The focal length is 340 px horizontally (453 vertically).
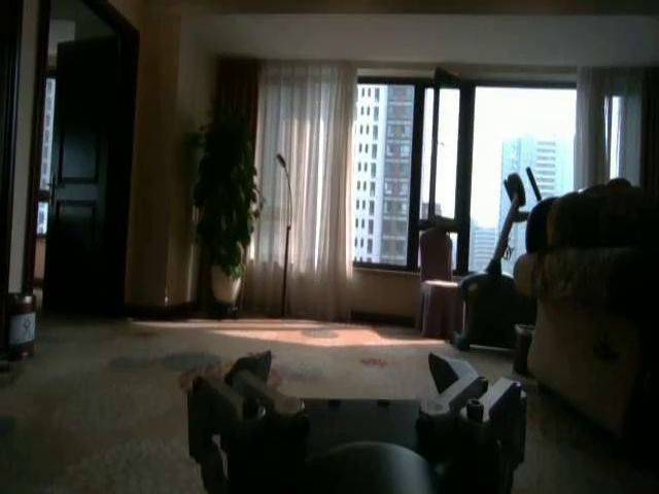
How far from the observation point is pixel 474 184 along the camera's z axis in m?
4.02

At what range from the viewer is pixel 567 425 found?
159.3 centimetres

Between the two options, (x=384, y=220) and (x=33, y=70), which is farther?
(x=384, y=220)

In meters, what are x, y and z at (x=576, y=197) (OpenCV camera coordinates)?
(1.432, -0.240, 1.937)

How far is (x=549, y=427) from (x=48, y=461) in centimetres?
198.6

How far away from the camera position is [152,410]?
1.44 metres

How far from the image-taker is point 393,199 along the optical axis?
412.7 centimetres

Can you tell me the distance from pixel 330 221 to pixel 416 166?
1199 millimetres

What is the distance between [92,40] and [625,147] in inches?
219.83

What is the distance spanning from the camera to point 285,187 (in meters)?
4.08

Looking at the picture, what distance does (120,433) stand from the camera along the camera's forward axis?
1.24 meters

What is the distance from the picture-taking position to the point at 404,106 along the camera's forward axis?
13.615 feet

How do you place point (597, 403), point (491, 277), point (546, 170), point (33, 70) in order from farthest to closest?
point (546, 170) → point (491, 277) → point (33, 70) → point (597, 403)

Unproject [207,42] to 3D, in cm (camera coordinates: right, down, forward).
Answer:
(-138.5, -174.6, 370.3)

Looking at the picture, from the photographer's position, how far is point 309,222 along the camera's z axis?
4.02 metres

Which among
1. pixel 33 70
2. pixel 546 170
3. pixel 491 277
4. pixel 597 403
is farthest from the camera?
pixel 546 170

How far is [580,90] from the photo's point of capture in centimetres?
370.1

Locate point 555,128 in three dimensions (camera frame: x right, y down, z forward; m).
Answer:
(2.614, -1.083, 3.863)

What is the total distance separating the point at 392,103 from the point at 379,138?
0.37 meters

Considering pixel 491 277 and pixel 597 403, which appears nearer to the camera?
pixel 597 403

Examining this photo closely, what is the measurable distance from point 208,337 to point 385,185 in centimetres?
248.3

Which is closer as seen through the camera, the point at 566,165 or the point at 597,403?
the point at 597,403

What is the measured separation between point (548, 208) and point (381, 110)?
2.51 meters
